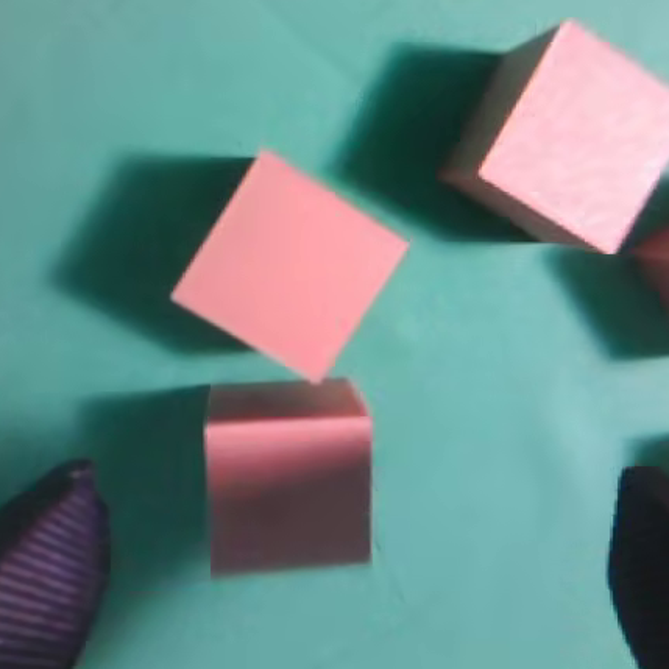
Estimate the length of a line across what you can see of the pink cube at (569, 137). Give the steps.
Physical span ≈ 3.6 cm
Edges: (488, 91), (652, 185)
Span in the image = √((652 − 488)² + (185 − 91)²) = 189 px
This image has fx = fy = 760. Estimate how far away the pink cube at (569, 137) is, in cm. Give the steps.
Distance = focal length × physical span ÷ span in the image = 760 × 3.6 ÷ 189 = 14.5 cm
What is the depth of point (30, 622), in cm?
9.3
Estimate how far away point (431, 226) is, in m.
0.165
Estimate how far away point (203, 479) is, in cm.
16.5
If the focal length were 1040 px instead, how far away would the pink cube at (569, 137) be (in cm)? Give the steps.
Distance = focal length × physical span ÷ span in the image = 1040 × 3.6 ÷ 189 = 19.8 cm
